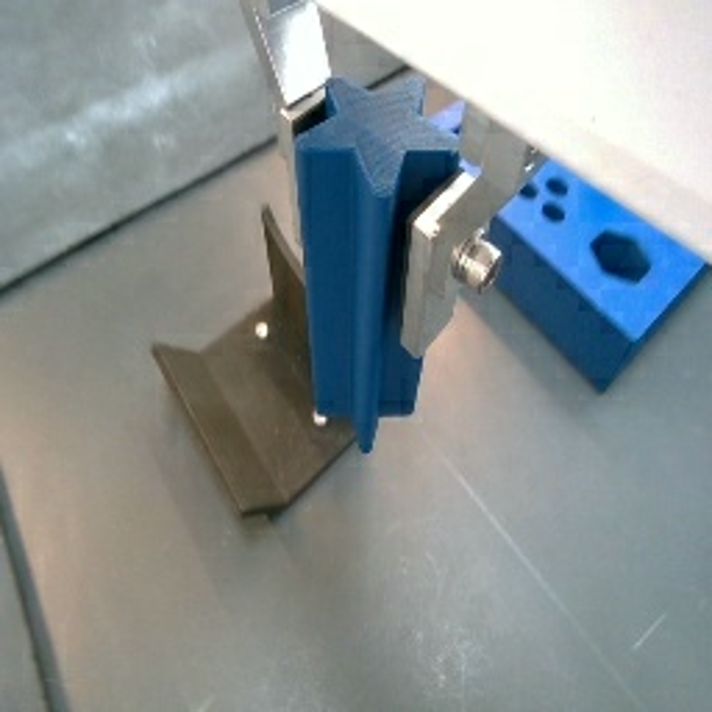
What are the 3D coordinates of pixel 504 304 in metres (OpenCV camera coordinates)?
(0.133, -0.033, 0.367)

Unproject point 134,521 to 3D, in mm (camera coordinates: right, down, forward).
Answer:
(-140, 82, 284)

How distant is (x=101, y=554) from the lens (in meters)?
0.274

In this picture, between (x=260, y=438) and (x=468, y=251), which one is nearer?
(x=468, y=251)

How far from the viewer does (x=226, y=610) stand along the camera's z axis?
25.8cm

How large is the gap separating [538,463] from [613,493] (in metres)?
0.050

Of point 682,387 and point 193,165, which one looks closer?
point 682,387

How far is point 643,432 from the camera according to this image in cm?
31.1

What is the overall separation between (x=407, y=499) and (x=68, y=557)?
0.219 m

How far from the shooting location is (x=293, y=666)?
24.5 centimetres

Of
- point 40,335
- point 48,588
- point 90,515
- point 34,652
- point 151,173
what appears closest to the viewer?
point 34,652

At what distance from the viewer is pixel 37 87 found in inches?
15.01

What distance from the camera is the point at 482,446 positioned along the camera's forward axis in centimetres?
30.7

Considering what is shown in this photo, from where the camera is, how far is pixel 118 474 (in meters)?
0.299

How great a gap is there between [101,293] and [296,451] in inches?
8.48

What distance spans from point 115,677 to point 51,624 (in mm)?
50

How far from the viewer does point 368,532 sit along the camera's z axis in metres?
0.280

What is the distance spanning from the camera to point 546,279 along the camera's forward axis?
0.329 metres

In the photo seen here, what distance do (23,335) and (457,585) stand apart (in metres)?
0.366

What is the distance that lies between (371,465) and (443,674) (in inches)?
4.09

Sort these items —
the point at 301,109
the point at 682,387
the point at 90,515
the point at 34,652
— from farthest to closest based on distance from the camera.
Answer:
the point at 682,387
the point at 90,515
the point at 34,652
the point at 301,109

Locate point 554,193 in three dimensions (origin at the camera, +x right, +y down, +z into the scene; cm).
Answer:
(17.8, -10.5, 37.2)

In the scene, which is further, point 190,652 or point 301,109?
point 190,652
